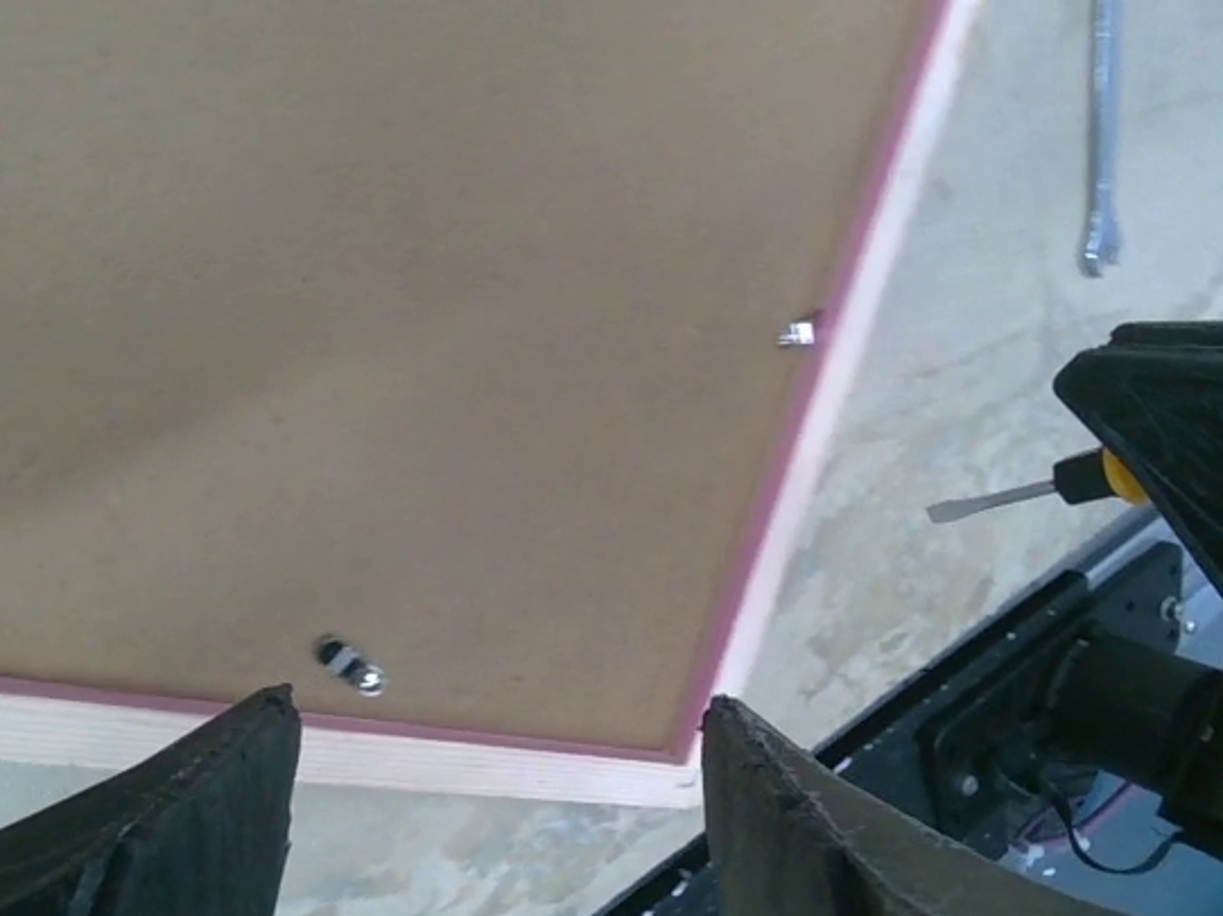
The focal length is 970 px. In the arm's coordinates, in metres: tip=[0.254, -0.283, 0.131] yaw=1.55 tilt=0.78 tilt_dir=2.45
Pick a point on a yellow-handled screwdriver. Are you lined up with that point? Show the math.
Yellow-handled screwdriver: pixel (1093, 476)
Spot straight below the gripper: (285, 554)
Error right in the image ≈ 0.179 m
Error up in the image ≈ 0.018 m
Image right, in the arm's axes = (cos(yaw), sin(yaw)) = (cos(1.55), sin(1.55)) = (0.021, 1.000)
Image up, in the arm's axes = (-sin(yaw), cos(yaw)) = (-1.000, 0.021)
Move = error right × image right + error up × image up = 0.179 × (0.021, 1.000) + 0.018 × (-1.000, 0.021) = (-0.014, 0.179) m
New position = tip + move = (0.254, -0.283) + (-0.014, 0.179) = (0.240, -0.104) m
Distance to move = √((-0.014)² + 0.179²) = 0.180 m
Lined up (within 0.02 m)? 0.180 ≥ 0.02, so no
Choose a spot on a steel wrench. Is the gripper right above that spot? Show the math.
Steel wrench: pixel (1099, 236)
Spot straight below the gripper: (285, 554)
Error right in the image ≈ 0.346 m
Error up in the image ≈ 0.086 m
Image right, in the arm's axes = (cos(yaw), sin(yaw)) = (cos(1.55), sin(1.55)) = (0.021, 1.000)
Image up, in the arm's axes = (-sin(yaw), cos(yaw)) = (-1.000, 0.021)
Move = error right × image right + error up × image up = 0.346 × (0.021, 1.000) + 0.086 × (-1.000, 0.021) = (-0.079, 0.348) m
New position = tip + move = (0.254, -0.283) + (-0.079, 0.348) = (0.175, 0.065) m
Distance to move = √((-0.079)² + 0.348²) = 0.357 m
Lined up (within 0.02 m)? 0.357 ≥ 0.02, so no
